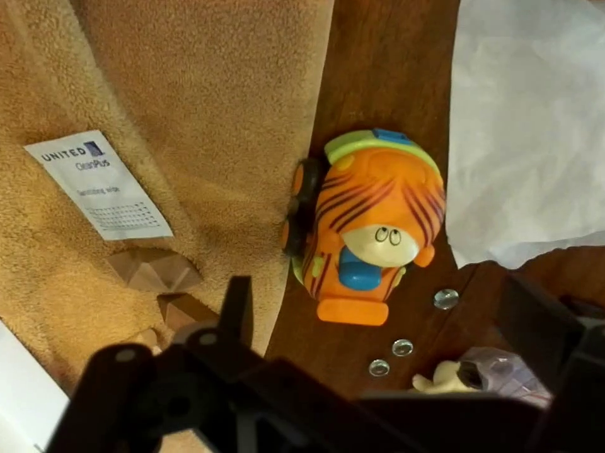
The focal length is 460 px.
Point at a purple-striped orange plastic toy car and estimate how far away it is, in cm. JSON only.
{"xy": [367, 195], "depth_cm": 25.5}
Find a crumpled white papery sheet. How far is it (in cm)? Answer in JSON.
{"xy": [566, 138], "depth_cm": 29.1}
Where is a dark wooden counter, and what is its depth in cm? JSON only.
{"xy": [389, 70], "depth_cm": 27.2}
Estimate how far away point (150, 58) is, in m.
0.256
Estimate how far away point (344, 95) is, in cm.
27.9
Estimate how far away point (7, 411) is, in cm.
28.8
